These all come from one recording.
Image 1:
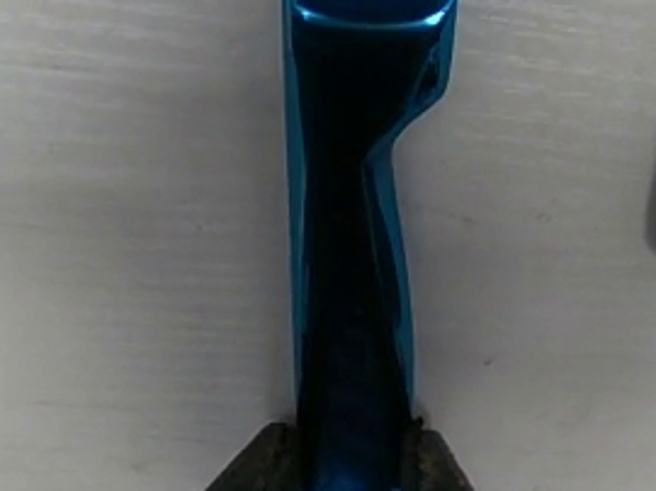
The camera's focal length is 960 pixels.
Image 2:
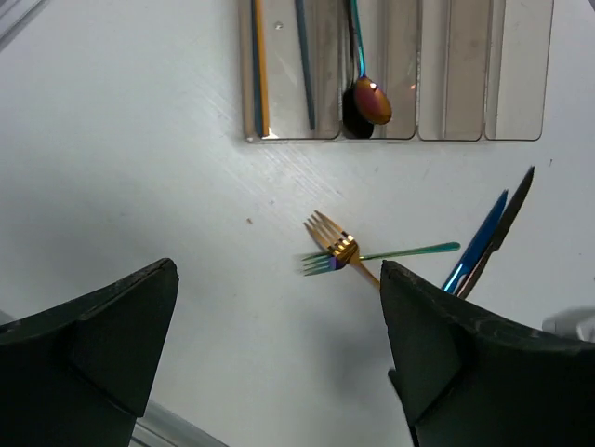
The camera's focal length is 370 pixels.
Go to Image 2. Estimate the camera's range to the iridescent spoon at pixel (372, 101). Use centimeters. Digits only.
36.5
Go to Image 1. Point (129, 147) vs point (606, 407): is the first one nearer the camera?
yes
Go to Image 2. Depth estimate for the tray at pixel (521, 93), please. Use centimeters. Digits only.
44.7
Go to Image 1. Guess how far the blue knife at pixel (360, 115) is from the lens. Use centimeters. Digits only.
11.4
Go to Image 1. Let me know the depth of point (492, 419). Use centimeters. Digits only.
14.4
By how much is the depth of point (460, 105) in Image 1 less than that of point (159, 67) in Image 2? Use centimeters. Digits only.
21.3
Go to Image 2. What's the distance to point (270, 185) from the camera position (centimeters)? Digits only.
37.5
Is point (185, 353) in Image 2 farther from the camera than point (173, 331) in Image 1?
yes
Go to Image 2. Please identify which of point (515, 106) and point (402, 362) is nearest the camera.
point (402, 362)
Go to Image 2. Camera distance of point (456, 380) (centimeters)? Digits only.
8.0
